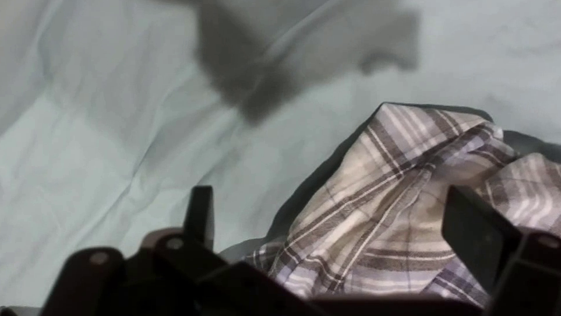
[request] Need depth of the point at (x=445, y=255) from the camera. Give it in metres. Return JSON.
[reply] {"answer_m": 0.288}
[request] Need depth of the checked shirt seen at (x=383, y=213) from the camera. Give it in metres. Return JSON.
[reply] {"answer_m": 0.310}
[request] Need depth of the point at (x=368, y=257) from the camera. Give it in metres. Return JSON.
[reply] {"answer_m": 0.312}
[request] Need depth of the point at (x=469, y=196) from the camera. Give it in metres. Return JSON.
[reply] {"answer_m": 0.151}
[request] Need depth of the point at (x=199, y=84) from the camera. Give it in metres. Return JSON.
[reply] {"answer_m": 0.363}
[request] Need depth of the point at (x=84, y=236) from the camera. Give it in metres. Return JSON.
[reply] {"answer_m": 0.417}
[request] Estimate depth: the point at (x=239, y=117). Give it in metres. Return JSON.
[reply] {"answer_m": 0.369}
